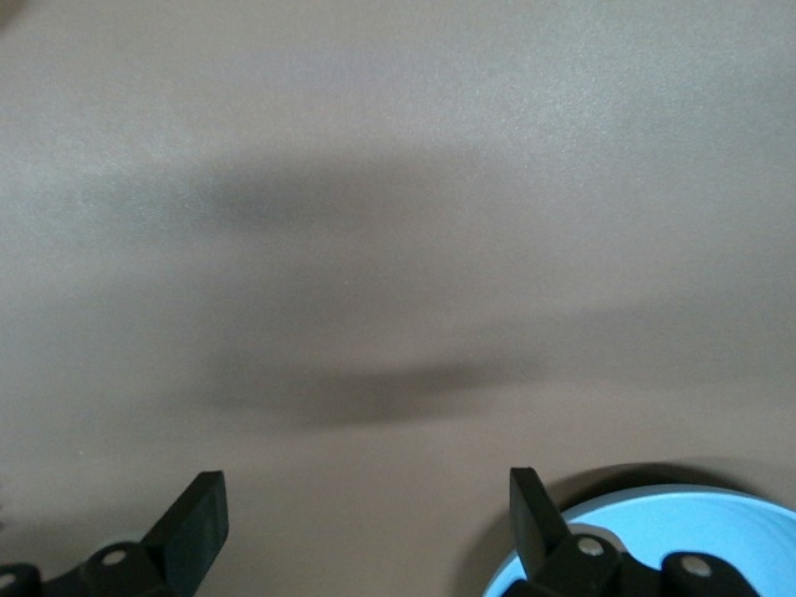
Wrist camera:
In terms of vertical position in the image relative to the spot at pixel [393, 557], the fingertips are further up.
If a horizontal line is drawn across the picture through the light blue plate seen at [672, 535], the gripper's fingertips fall above it.
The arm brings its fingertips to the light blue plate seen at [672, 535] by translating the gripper 14.9 cm right, 6.8 cm down and 6.9 cm forward.
